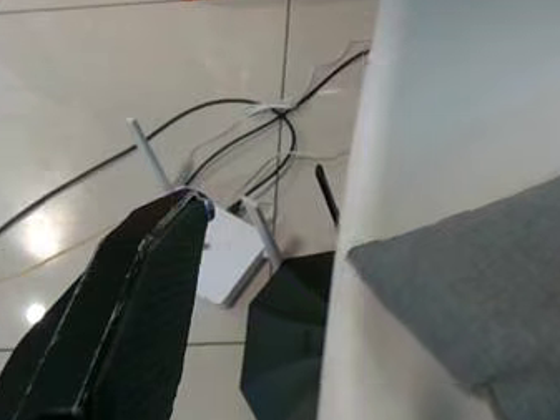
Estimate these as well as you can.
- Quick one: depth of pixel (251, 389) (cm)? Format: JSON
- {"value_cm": 77.4}
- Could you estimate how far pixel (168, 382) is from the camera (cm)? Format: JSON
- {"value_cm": 9.8}
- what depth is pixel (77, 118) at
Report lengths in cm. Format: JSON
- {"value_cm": 100.0}
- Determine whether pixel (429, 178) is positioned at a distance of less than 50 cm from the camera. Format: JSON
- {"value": true}
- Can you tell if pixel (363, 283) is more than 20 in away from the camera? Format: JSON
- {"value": false}
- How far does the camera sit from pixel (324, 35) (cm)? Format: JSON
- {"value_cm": 99.2}
